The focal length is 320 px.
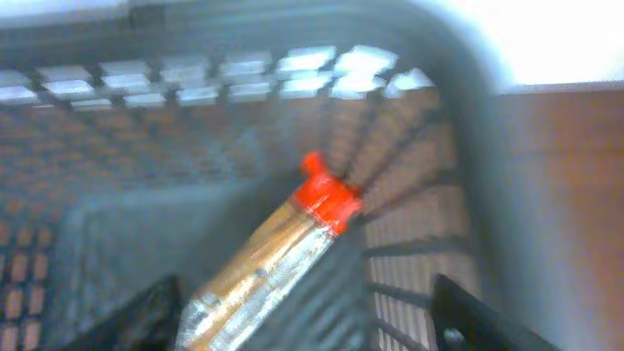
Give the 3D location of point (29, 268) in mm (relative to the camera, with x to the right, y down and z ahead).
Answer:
(-299, 101, 335)

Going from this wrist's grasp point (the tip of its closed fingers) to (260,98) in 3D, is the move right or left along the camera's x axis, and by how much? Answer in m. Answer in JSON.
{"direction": "left", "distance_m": 0.034}

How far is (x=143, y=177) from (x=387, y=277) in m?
0.27

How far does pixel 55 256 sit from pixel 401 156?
1.312 feet

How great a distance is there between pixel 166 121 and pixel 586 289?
0.49 metres

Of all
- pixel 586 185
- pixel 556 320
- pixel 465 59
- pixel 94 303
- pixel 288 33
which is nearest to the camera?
pixel 556 320

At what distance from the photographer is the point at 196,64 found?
18.5 cm

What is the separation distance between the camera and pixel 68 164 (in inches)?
11.14

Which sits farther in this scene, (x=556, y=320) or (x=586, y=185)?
(x=586, y=185)

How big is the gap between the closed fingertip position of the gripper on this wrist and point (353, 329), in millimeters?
287

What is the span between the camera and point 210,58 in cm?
18.1

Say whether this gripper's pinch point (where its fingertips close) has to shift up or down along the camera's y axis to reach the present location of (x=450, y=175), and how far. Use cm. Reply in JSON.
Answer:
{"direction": "up", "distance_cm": 3.4}

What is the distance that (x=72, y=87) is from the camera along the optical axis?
194 millimetres

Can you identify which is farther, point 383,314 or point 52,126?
point 383,314

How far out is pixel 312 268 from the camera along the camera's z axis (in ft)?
1.19

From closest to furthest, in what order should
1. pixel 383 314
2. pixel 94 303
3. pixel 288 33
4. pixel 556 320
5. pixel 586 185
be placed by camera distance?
pixel 556 320, pixel 288 33, pixel 383 314, pixel 94 303, pixel 586 185

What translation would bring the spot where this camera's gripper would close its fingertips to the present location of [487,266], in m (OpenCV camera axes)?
(0.074, 0.003, 0.036)

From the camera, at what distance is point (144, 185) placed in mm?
364

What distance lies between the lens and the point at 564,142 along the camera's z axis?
42.4 centimetres

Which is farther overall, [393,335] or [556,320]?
[393,335]

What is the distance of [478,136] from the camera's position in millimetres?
141

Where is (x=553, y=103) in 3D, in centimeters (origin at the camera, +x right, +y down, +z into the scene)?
(34.2, -9.9, 43.9)

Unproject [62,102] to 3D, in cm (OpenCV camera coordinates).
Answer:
(-16.3, -4.7, 20.7)

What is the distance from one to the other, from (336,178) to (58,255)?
1.099ft

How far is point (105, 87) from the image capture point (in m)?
0.20

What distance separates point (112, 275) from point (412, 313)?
0.34 metres

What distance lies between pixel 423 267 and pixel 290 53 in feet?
0.50
